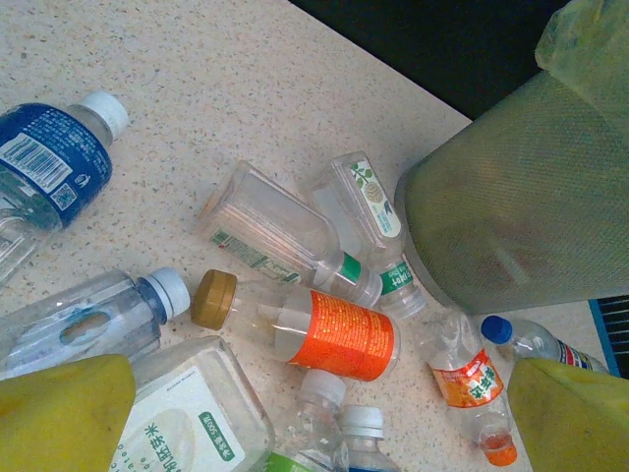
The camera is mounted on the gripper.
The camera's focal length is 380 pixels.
### If I exchange the positions of the blue-labelled white-capped bottle at (x=55, y=162) and the gold cap at (x=212, y=300), which way does the blue-labelled white-capped bottle at (x=55, y=162) travel in this photo, left or right?
right

### Suppose the gold cap at (x=212, y=300) slid a tiny bit right within the picture. Would its on-screen distance from the blue-labelled white-capped bottle at (x=55, y=162) grow?
yes

